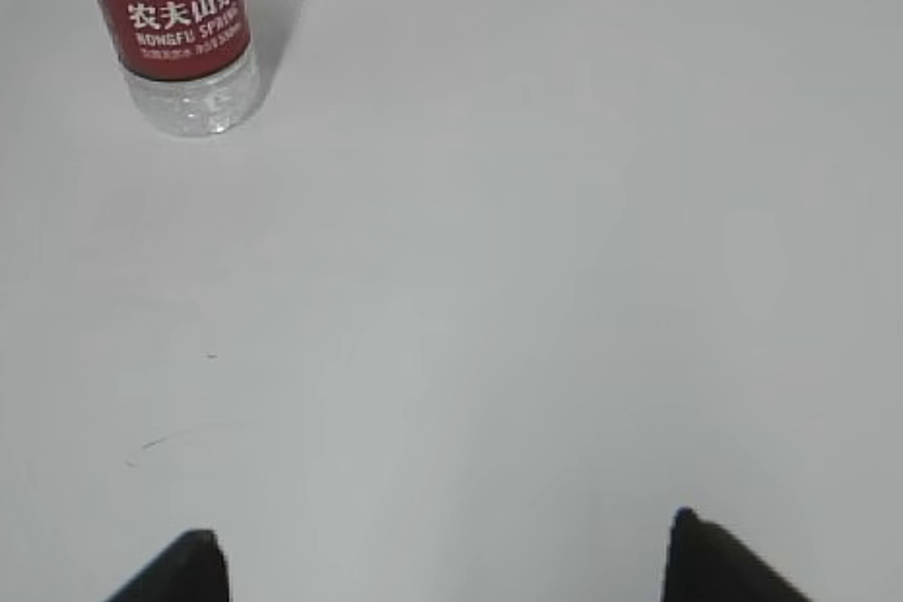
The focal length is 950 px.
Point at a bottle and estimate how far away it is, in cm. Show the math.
Location: (175, 18)
Edges: (118, 54), (247, 26)
Size in pixels = sqrt((247 - 118)**2 + (54 - 26)**2) = 132 px
Physical size ~ 6.0 cm
Depth = focal length * physical size / size in pixels = 950 * 6.0 / 132 = 43.2 cm
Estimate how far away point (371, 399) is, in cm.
39.5
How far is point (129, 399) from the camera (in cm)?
39.6
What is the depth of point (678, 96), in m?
0.495
